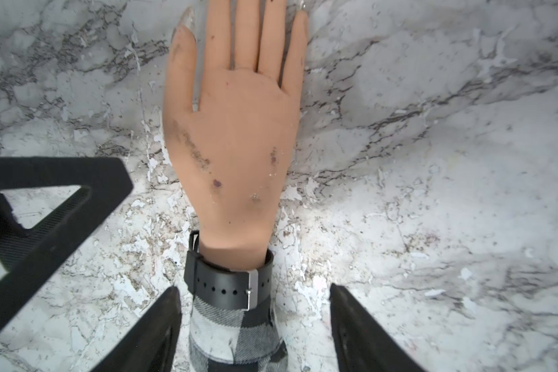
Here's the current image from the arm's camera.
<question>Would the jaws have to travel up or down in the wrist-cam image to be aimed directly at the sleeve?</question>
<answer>Down</answer>
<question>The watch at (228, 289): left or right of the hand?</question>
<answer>Left</answer>
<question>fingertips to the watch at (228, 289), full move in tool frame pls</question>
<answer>Left 0.013 m, then down 0.027 m, then forward 0.027 m</answer>
